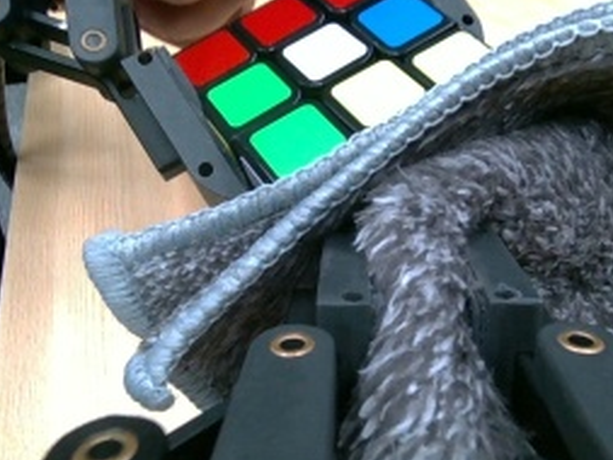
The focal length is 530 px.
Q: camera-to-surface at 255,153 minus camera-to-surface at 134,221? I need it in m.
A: -0.162 meters
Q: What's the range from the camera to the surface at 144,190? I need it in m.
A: 0.286 meters
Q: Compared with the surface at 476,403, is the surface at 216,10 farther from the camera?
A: yes
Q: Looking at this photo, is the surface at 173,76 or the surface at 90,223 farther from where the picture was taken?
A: the surface at 90,223
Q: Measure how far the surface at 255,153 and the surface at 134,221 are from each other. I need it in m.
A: 0.179 meters
